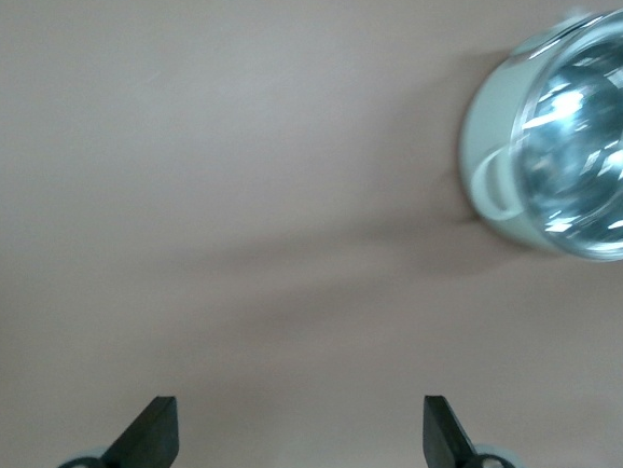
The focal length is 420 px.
Checking: how far is the spot at (x=345, y=418) from my camera right now in meters? Number only.
Answer: 0.577
So how far away from us is the spot at (x=80, y=399) in this picture in meters? Number only.
Answer: 0.538
Where along the depth axis is the spot at (x=604, y=189), counting from the camera in meters? Number only.
Answer: 0.438
From where this photo was taken, how far away is the spot at (x=113, y=252) in meters? Number only.
Answer: 0.505
Find the depth of the spot at (x=28, y=63). Answer in meters. Number only.
Answer: 0.460
